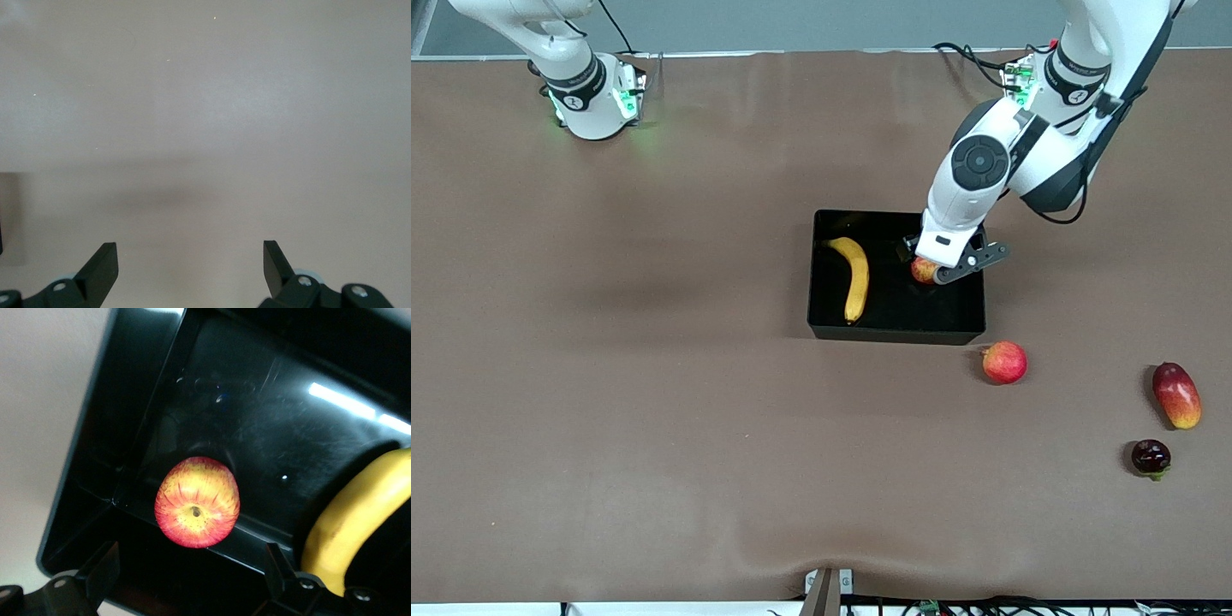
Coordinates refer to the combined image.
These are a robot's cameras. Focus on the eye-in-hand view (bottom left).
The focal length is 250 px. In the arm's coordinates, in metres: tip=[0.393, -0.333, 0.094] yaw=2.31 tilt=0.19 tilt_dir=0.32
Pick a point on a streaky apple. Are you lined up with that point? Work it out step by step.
Streaky apple: at (197, 501)
Spot straight below the gripper: (197, 531)
Error right in the picture ~ 0.001 m
Error up in the picture ~ 0.028 m
Picture right, in the arm's axes = (cos(yaw), sin(yaw)) = (cos(2.31), sin(2.31)) = (-0.674, 0.739)
Picture up, in the arm's axes = (-sin(yaw), cos(yaw)) = (-0.739, -0.674)
Move = error right * picture right + error up * picture up = 0.001 * (-0.674, 0.739) + 0.028 * (-0.739, -0.674) = (-0.021, -0.018) m
Target = tip + move = (0.393, -0.333) + (-0.021, -0.018) = (0.372, -0.351) m
Length of the move = sqrt((-0.021)**2 + (-0.018)**2) = 0.028 m
Lined up (within 0.02 m)? 0.028 >= 0.02, so no
